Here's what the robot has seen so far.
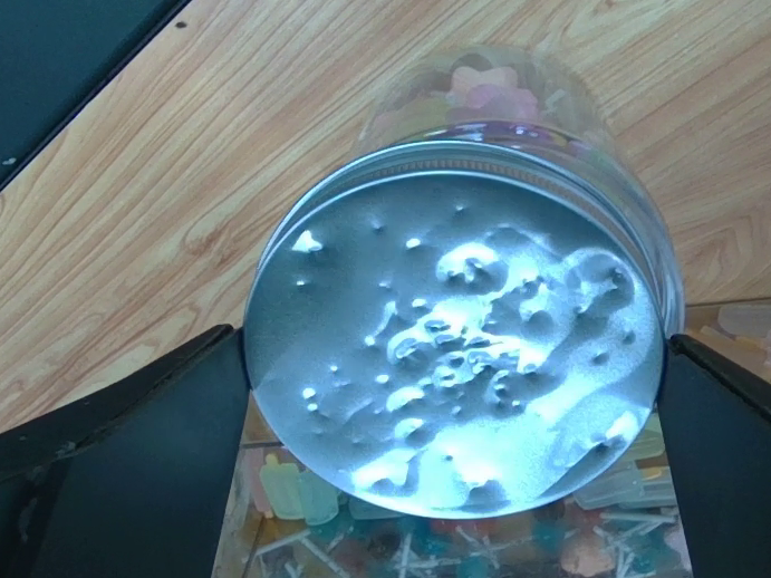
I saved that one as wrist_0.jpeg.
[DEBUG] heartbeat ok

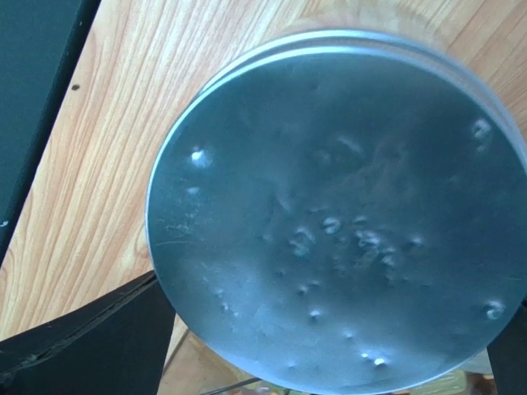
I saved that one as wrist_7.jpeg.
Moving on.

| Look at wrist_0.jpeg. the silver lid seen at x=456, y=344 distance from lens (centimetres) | 13.3 |
